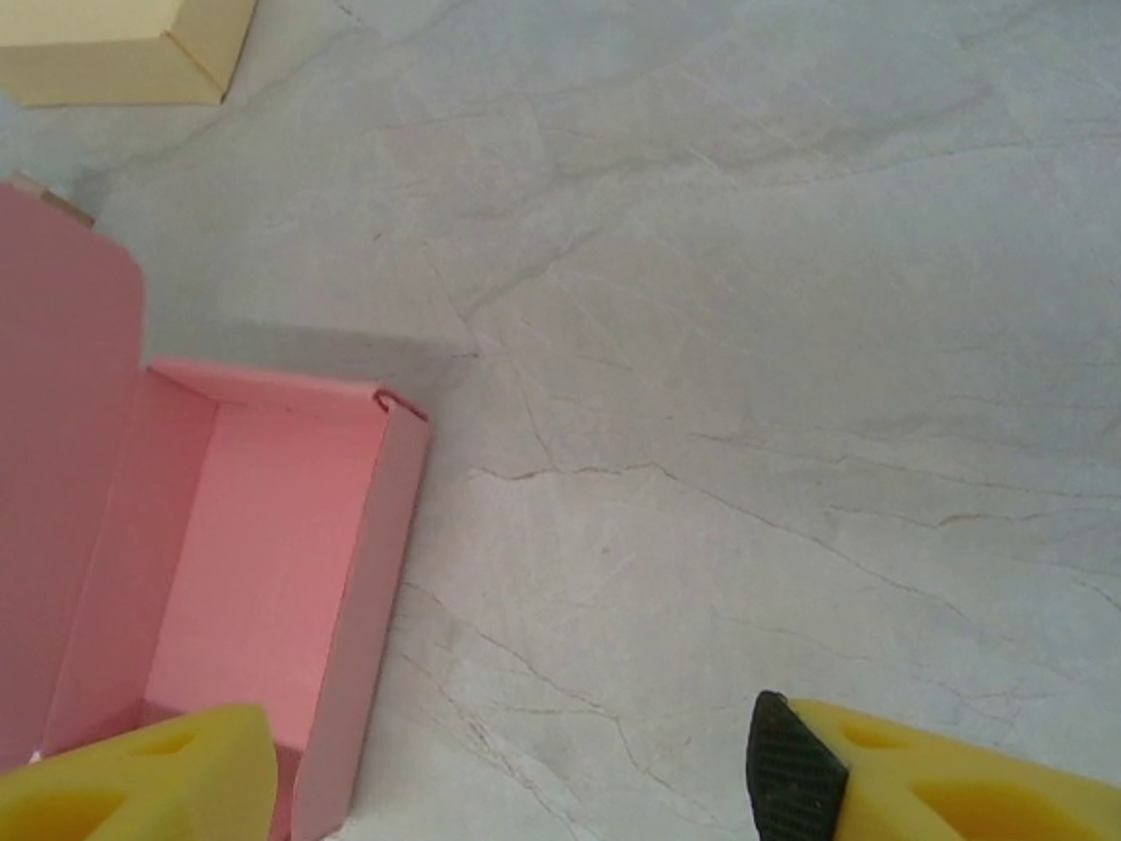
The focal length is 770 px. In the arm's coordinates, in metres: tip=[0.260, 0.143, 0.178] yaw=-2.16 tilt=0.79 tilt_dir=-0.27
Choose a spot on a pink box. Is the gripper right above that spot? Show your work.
Pink box: at (129, 546)
Going straight down, the gripper lands at: (670, 699)
Offset right in the picture: about -0.195 m
Offset up in the picture: about 0.056 m
Picture right, in the arm's axes = (cos(yaw), sin(yaw)) = (cos(-2.16), sin(-2.16)) = (-0.556, -0.831)
Picture up, in the arm's axes = (-sin(yaw), cos(yaw)) = (0.831, -0.556)
Move = offset right * picture right + offset up * picture up = -0.195 * (-0.556, -0.831) + 0.056 * (0.831, -0.556) = (0.155, 0.131) m
Goal = tip + move = (0.260, 0.143) + (0.155, 0.131) = (0.415, 0.274) m
Length of the move = sqrt(0.155^2 + 0.131^2) = 0.203 m
Lined up (within 0.02 m)? 0.203 >= 0.02, so no
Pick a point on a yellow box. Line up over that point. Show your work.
Yellow box: at (59, 43)
Going straight down, the gripper lands at: (670, 699)
Offset right in the picture: about -0.267 m
Offset up in the picture: about 0.305 m
Picture right, in the arm's axes = (cos(yaw), sin(yaw)) = (cos(-2.16), sin(-2.16)) = (-0.556, -0.831)
Picture up, in the arm's axes = (-sin(yaw), cos(yaw)) = (0.831, -0.556)
Move = offset right * picture right + offset up * picture up = -0.267 * (-0.556, -0.831) + 0.305 * (0.831, -0.556) = (0.402, 0.052) m
Goal = tip + move = (0.260, 0.143) + (0.402, 0.052) = (0.662, 0.195) m
Length of the move = sqrt(0.402^2 + 0.052^2) = 0.405 m
Lined up before moving (within 0.02 m)? 0.405 >= 0.02, so no
